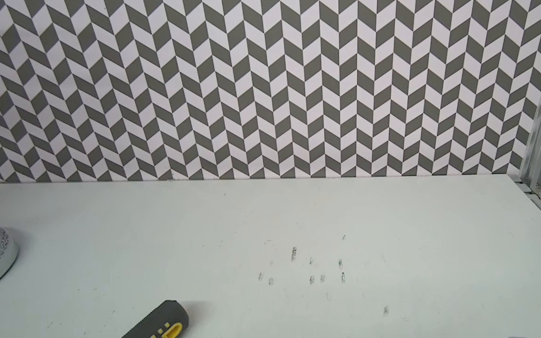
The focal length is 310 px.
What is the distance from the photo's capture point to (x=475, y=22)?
369 mm

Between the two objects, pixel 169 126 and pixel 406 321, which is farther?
pixel 169 126

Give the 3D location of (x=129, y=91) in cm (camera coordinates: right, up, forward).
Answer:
(-19.9, 10.5, 50.9)

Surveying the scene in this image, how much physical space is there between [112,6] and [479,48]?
0.495 metres

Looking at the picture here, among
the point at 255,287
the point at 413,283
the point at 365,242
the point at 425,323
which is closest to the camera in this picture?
the point at 425,323

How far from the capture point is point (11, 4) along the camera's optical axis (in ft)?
1.607

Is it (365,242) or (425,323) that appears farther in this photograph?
(365,242)

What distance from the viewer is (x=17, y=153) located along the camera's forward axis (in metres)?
0.583

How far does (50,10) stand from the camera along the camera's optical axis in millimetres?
483

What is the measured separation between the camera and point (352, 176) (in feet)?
1.581

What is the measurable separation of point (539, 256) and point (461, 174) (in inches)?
7.35

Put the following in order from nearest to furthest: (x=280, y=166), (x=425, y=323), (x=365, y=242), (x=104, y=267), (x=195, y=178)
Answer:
(x=425, y=323)
(x=365, y=242)
(x=104, y=267)
(x=280, y=166)
(x=195, y=178)

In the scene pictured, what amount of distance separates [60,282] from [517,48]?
0.602m

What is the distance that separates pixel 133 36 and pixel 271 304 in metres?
0.388

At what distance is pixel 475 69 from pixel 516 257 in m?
0.243

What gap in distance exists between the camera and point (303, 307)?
0.920 feet

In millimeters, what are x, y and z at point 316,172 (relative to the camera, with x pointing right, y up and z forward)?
(79, -6, 494)

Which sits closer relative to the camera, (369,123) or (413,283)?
(413,283)

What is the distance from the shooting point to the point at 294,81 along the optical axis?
0.455 metres

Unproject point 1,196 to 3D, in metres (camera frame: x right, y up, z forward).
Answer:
(-0.403, -0.040, 0.572)

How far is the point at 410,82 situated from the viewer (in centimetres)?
41.5

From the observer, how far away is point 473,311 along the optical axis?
241 millimetres

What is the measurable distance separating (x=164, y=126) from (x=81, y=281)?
0.771 ft
